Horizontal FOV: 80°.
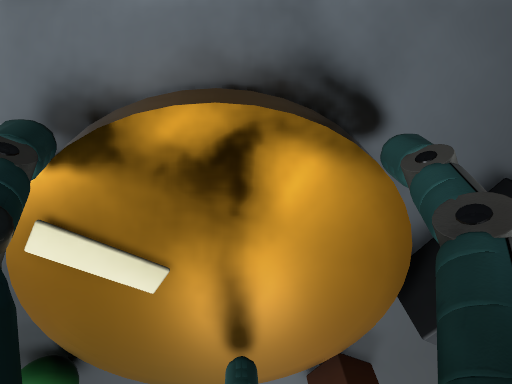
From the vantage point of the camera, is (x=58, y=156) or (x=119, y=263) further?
(x=119, y=263)

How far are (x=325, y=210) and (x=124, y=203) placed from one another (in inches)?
3.94

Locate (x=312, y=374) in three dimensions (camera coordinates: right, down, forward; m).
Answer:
(0.058, 0.188, 0.311)

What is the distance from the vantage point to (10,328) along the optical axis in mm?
65

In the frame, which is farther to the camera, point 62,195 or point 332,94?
point 332,94

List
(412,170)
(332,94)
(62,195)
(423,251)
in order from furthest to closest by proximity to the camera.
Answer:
(423,251), (332,94), (62,195), (412,170)

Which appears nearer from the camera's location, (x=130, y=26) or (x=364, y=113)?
(x=130, y=26)

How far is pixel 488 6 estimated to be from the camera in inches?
5.76

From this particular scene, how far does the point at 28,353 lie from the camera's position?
0.257m

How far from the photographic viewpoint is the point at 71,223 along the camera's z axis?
14.8cm

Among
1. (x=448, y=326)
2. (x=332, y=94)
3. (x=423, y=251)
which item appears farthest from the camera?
(x=423, y=251)

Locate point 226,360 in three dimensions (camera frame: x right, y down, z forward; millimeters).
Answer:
(-22, 125, 224)

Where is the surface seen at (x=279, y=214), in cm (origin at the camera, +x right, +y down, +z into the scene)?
(1.2, 1.2, 15.6)

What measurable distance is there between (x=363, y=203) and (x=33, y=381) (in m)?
0.273

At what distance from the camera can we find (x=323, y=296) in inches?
7.64

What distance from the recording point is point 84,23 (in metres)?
0.135

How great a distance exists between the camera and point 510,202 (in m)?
0.083

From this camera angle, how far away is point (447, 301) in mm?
72

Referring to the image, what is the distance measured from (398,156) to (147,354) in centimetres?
20.5

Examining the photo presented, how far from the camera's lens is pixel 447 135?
182 millimetres

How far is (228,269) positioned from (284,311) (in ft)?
0.180

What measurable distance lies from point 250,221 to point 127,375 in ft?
0.560

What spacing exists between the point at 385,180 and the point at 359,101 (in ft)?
0.151
